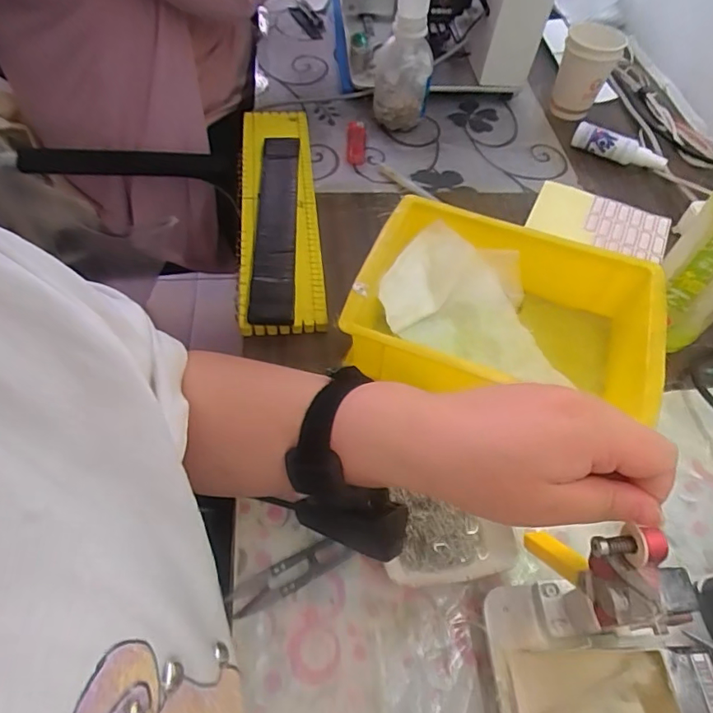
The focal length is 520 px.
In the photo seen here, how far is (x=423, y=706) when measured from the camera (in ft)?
1.055

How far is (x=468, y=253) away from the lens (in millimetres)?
488

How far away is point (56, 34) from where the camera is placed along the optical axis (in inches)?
24.36

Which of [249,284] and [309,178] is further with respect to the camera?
[309,178]

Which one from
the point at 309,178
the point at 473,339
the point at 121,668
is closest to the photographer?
the point at 121,668

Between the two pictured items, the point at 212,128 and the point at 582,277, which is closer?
the point at 582,277

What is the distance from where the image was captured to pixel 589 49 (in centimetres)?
64.0

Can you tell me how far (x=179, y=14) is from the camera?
2.137 feet

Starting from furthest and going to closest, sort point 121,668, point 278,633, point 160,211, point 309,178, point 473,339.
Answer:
1. point 160,211
2. point 309,178
3. point 473,339
4. point 278,633
5. point 121,668

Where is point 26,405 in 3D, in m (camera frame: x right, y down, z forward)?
(-0.131, 0.020, 0.205)

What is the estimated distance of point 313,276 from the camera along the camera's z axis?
1.658 feet

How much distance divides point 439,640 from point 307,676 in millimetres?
88

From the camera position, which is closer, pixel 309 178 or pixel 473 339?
pixel 473 339

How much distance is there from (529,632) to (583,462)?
164 millimetres

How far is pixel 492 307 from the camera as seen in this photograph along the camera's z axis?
47.8 centimetres

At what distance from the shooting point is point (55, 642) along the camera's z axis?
0.599 ft

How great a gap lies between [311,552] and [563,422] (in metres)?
0.219

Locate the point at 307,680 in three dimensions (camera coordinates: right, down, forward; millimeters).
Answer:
(-31, 206, 327)

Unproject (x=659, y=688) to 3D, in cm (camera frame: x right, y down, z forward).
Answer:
(16.9, 18.5, 28.7)

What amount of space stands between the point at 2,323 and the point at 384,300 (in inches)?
12.25

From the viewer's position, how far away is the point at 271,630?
13.40 inches

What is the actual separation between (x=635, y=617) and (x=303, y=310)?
0.341 m
